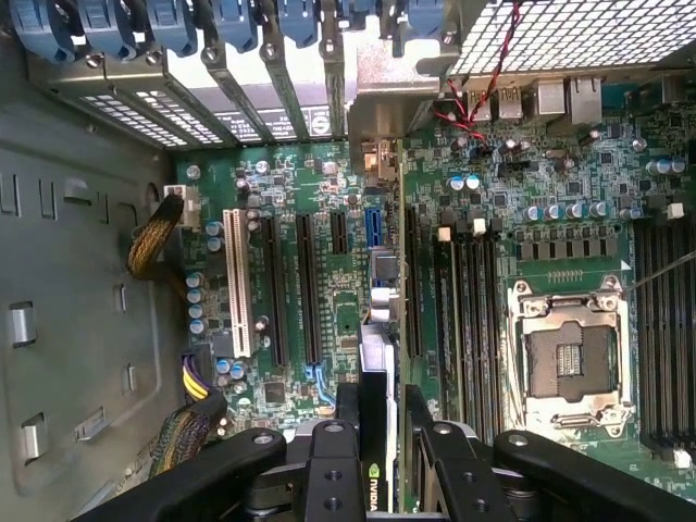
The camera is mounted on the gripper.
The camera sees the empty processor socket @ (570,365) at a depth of 26.2 centimeters.
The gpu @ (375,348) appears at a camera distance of 14.6 centimeters.
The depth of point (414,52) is 14.1 centimeters.
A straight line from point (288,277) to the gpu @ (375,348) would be 12.2 centimeters long.
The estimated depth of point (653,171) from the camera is 25.4 centimeters.
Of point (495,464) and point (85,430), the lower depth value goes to point (495,464).
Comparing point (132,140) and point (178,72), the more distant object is point (132,140).
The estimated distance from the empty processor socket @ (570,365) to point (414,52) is 21.3 centimeters.
